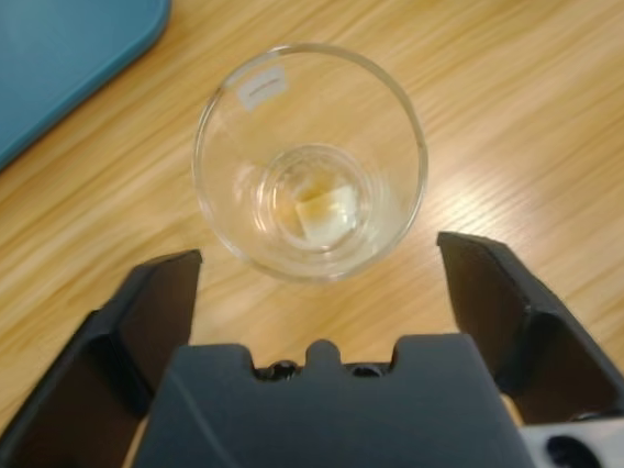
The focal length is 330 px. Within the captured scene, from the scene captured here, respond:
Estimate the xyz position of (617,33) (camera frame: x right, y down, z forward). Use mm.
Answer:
(171, -113, 180)

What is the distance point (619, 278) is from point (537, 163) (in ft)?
0.265

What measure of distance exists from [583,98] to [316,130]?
0.487 ft

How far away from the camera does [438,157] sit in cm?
18.2

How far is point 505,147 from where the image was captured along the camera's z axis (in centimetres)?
18.0

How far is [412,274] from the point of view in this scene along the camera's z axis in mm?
180

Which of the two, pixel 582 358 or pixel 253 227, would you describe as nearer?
pixel 582 358

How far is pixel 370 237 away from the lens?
0.178 meters

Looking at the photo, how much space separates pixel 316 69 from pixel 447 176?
9.2 cm

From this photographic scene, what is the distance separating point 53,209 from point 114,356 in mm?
157

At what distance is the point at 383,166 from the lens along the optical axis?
0.183 metres

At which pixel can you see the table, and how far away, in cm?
(539, 114), 18.0 cm

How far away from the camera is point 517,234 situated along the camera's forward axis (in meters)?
0.178

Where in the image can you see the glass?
[310, 159]

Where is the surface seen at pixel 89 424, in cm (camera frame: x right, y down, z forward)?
(-4.8, 4.1, 6.8)

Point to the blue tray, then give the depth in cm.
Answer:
(45, 59), 19.1 cm

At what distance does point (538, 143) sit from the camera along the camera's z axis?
17.9cm

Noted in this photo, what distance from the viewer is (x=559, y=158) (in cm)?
17.8

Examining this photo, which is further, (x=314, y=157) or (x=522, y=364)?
(x=314, y=157)
